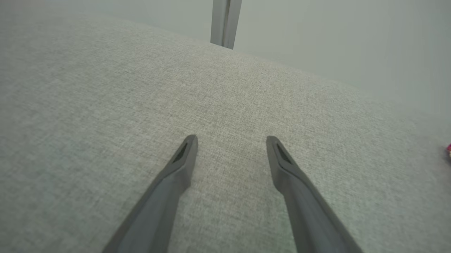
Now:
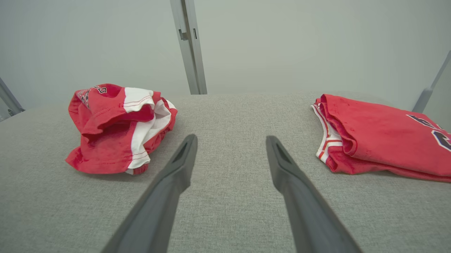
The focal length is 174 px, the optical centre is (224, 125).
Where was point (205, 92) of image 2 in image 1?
[230, 45]
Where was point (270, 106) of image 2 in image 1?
[366, 122]
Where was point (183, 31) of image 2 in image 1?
out of view
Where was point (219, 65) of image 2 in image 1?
[264, 13]
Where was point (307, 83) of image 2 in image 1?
[373, 84]
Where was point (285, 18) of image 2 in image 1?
out of view
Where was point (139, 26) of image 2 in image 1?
out of view
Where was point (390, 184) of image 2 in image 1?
out of view
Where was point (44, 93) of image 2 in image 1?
out of view
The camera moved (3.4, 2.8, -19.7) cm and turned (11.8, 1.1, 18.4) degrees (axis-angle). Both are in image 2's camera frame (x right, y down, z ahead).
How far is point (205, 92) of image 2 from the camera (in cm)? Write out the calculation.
Same point in image 1: (230, 45)
Lens distortion: small
Without the rotation = (230, 45) rotated by (-11.8, -1.1, -18.4) degrees = (208, 87)
Disparity in y = 87 - 92 = -5 px, too small to triangulate
Estimated depth: about 77.8 cm
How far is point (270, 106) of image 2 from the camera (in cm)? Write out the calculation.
Same point in image 1: (366, 122)
Lens distortion: small
Without the rotation = (366, 122) rotated by (-11.8, -1.1, -18.4) degrees = (357, 114)
Disparity in x = 357 - 270 = 87 px
Pixels from centre = 357 - 224 = 133 px
Depth = (focal length * move right - pixels from centre * move ahead) / disparity = (174 * 3.4 - 133 * (-19.7)) / 87 = (591.6 - (-2620.1)) / 87 = 3211.7 / 87 = 36.9 cm
